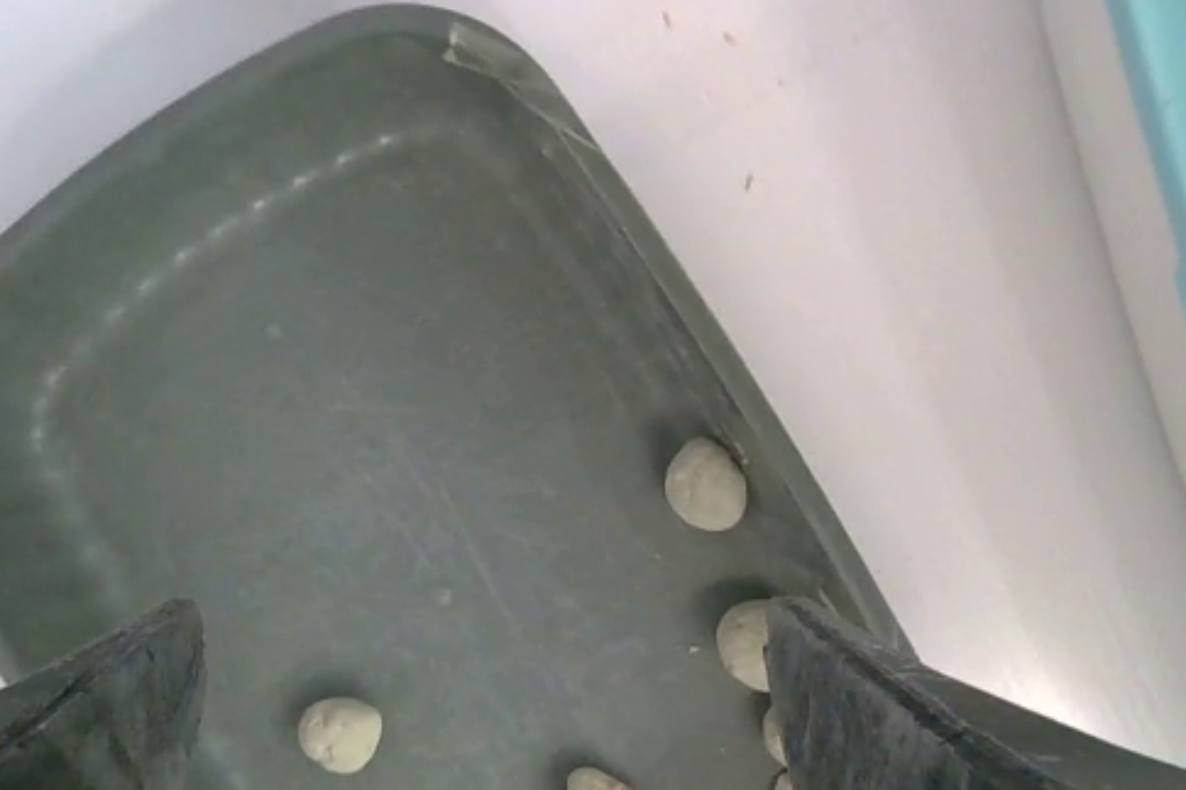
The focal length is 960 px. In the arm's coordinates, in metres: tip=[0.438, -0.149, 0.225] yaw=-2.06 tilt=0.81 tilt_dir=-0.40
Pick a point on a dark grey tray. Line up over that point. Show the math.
Dark grey tray: at (346, 365)
Going straight down, the gripper lands at: (545, 512)
Error right in the image ~ -0.074 m
Error up in the image ~ 0.056 m
Image right, in the arm's axes = (cos(yaw), sin(yaw)) = (cos(-2.06), sin(-2.06)) = (-0.470, -0.883)
Image up, in the arm's axes = (-sin(yaw), cos(yaw)) = (0.883, -0.470)
Move = error right * image right + error up * image up = -0.074 * (-0.470, -0.883) + 0.056 * (0.883, -0.470) = (0.084, 0.039) m
Goal = tip + move = (0.438, -0.149) + (0.084, 0.039) = (0.522, -0.110) m
Distance to move = sqrt(0.084**2 + 0.039**2) = 0.093 m
Lined up already (within 0.02 m)? 0.093 >= 0.02, so no
